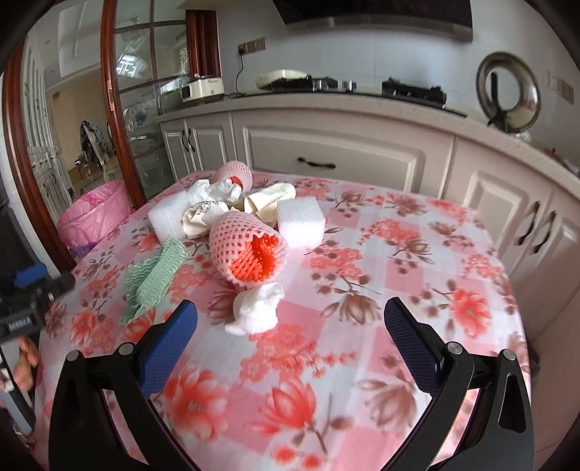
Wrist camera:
Distance of the pink floral cloth at 321,391 relative to the green cloth at 148,280? [inches] Round it. Don't use digits. Answer: Nine inches.
Measure the foam block at 301,218 to the white tissue at 254,306, straight line. [inches] Round it. Don't use digits. Answer: Six inches.
